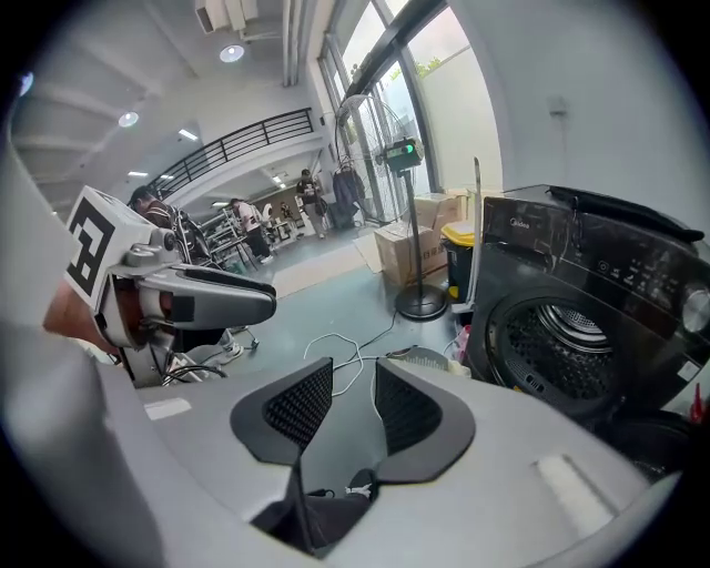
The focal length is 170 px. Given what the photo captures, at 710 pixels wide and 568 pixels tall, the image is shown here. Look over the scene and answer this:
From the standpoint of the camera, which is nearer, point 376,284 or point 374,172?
point 376,284

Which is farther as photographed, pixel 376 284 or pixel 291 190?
pixel 291 190

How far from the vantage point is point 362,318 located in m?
1.27

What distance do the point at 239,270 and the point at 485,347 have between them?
13.803 ft

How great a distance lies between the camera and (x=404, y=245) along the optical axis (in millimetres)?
1258

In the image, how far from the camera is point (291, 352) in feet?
3.67

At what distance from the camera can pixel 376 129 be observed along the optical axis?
1962 mm

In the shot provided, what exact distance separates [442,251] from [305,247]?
2864 mm

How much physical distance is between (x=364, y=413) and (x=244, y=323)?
0.85 m

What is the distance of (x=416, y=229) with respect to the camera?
994 millimetres

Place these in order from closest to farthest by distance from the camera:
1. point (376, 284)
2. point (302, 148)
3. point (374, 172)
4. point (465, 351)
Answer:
1. point (465, 351)
2. point (376, 284)
3. point (374, 172)
4. point (302, 148)

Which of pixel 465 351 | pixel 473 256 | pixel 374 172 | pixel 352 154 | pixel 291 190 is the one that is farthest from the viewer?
pixel 291 190

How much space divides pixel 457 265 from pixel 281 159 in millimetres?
4907

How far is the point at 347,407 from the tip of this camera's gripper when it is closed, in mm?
855

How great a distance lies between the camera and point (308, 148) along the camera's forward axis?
375.5 centimetres

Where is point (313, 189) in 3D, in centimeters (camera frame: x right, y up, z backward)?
(-101.3, 207.3, -352.7)

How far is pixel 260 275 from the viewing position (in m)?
2.73

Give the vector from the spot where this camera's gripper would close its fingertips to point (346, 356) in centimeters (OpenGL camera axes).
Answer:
(-6.0, -44.0, -89.4)

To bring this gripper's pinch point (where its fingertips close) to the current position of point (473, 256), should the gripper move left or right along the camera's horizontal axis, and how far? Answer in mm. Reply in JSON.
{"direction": "right", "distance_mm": 657}

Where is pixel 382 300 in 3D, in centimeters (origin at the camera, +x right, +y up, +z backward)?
(21.2, -18.1, -140.8)

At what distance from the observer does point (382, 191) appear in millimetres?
2842

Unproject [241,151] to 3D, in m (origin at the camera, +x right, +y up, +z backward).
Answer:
(-3.050, 3.355, -3.231)

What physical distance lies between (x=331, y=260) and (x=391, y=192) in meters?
1.44

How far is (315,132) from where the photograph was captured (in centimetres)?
358.1

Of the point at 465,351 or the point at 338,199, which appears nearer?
the point at 465,351

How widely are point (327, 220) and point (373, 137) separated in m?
2.35

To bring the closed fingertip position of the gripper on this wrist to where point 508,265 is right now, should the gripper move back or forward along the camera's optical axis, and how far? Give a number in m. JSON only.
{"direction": "forward", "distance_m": 0.218}
